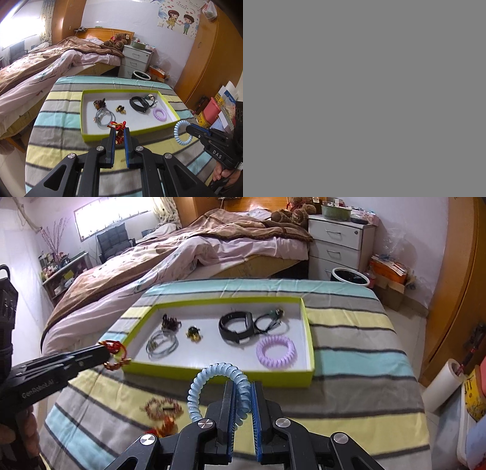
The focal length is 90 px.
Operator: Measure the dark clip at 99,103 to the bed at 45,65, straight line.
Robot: Close to 75.0cm.
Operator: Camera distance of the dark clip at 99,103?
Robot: The depth is 25.1cm.
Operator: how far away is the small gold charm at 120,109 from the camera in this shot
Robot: The small gold charm at 120,109 sits about 26.1cm away.
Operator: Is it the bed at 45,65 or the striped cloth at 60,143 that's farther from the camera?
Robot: The bed is further.
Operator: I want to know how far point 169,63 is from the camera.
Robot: Estimated at 137.1cm.
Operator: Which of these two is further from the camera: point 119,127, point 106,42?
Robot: Point 106,42, I'd say.
